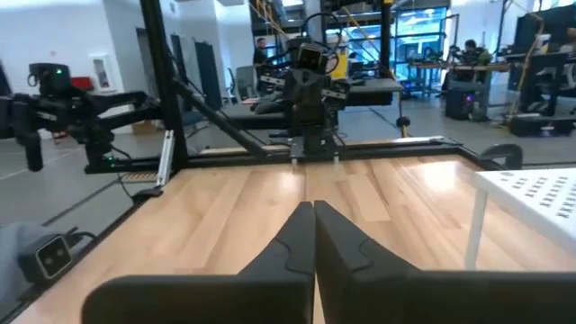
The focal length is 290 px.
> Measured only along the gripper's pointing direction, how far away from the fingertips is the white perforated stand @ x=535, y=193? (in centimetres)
Approx. 11.6 cm
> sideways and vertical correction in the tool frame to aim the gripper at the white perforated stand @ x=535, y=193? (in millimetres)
191 mm to the right / 48 mm down
